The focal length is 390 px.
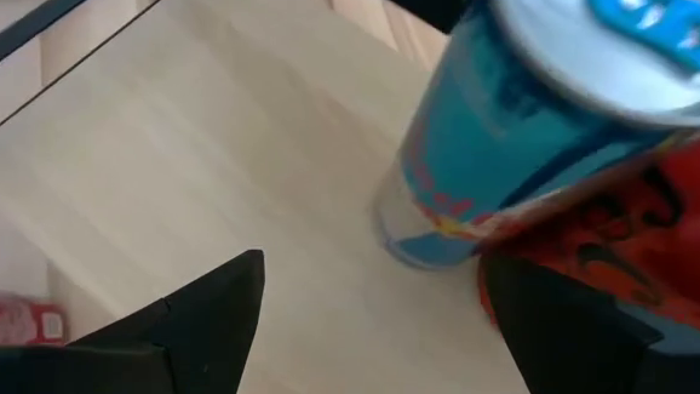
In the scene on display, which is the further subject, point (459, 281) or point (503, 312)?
point (459, 281)

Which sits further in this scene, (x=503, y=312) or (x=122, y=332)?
(x=503, y=312)

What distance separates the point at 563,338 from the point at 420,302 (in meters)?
0.11

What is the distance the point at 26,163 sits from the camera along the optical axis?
187 mm

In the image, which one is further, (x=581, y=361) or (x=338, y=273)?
(x=338, y=273)

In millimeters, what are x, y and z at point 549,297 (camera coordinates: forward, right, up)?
(80, 40, -20)

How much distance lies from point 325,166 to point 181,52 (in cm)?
10.4

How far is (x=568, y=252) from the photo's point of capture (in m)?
0.12

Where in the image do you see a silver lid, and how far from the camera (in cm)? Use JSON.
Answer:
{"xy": [569, 35], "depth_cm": 7.1}

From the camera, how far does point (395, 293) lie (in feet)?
0.61

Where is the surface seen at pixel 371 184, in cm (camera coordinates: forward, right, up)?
(20.2, 1.1, 0.6)

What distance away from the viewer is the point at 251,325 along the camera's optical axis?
93 mm

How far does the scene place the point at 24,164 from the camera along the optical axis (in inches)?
7.35

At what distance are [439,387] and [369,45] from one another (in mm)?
183

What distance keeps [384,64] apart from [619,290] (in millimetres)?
167

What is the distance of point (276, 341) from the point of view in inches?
6.82

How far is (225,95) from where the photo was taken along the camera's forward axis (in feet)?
0.69

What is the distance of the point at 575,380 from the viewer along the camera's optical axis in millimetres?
73
